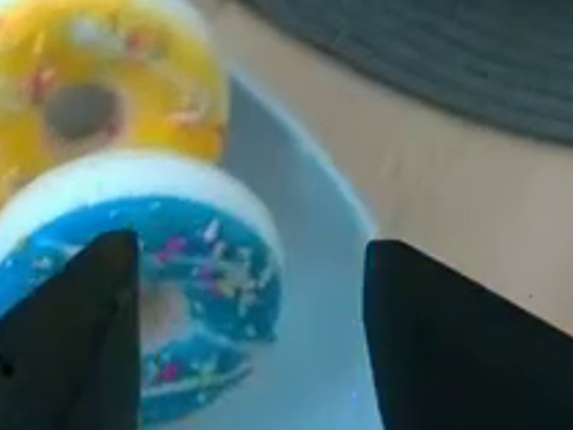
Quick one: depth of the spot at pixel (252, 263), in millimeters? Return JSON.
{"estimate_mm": 130}
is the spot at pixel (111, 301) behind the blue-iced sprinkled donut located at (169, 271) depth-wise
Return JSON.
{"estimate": false}
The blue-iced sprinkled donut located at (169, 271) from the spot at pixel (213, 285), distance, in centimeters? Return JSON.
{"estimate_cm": 0.7}
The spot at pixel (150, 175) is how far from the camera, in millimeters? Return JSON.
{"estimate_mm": 123}
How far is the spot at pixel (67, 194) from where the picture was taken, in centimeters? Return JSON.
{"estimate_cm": 12.1}
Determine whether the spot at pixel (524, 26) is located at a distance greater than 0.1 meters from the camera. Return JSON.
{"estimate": true}
